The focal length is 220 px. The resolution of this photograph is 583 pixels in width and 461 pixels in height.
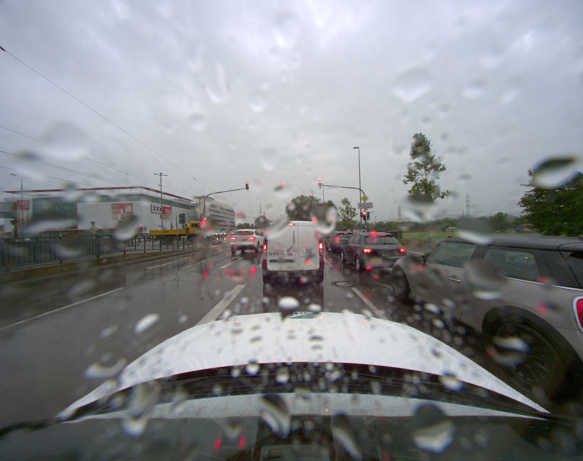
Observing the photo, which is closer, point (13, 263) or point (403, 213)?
point (13, 263)

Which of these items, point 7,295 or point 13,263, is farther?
point 13,263

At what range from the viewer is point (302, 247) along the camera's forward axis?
5.86 meters

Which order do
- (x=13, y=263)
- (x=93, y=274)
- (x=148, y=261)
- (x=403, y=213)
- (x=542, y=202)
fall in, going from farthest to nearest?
(x=542, y=202)
(x=403, y=213)
(x=148, y=261)
(x=93, y=274)
(x=13, y=263)

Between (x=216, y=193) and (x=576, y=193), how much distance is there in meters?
43.0

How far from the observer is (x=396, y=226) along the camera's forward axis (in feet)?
72.7

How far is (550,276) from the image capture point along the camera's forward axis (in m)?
2.01

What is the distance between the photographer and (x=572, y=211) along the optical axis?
26848 mm

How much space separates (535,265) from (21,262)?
11753 mm

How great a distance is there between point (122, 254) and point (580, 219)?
4420 centimetres

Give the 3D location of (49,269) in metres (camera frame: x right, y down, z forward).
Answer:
(-8.29, 1.34, 7.36)

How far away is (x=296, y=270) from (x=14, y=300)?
27.0 feet

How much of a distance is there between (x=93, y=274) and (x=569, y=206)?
157 ft

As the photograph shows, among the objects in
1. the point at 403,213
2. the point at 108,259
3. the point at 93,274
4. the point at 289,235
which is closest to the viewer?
the point at 289,235

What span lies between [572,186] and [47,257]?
47213 millimetres

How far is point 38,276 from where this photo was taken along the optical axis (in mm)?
6954

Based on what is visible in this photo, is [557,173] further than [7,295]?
Yes

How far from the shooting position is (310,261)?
19.3 ft

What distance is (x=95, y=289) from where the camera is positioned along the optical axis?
29.9 feet

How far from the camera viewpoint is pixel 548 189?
2978cm

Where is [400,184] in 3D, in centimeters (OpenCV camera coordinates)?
(1046, -436, 2167)

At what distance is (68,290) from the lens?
26.2 feet

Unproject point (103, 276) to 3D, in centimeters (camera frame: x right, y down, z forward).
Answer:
(-811, 195, 920)
